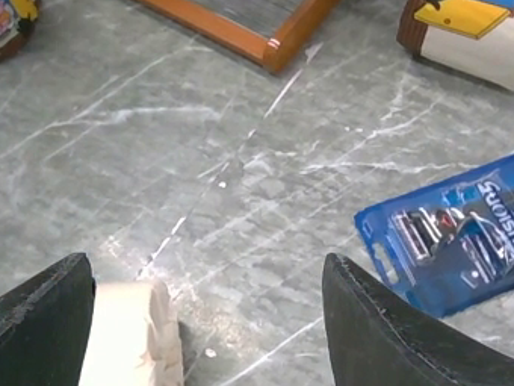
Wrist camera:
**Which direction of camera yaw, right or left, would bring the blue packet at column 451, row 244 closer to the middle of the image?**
Right

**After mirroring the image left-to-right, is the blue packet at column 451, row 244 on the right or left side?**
Left

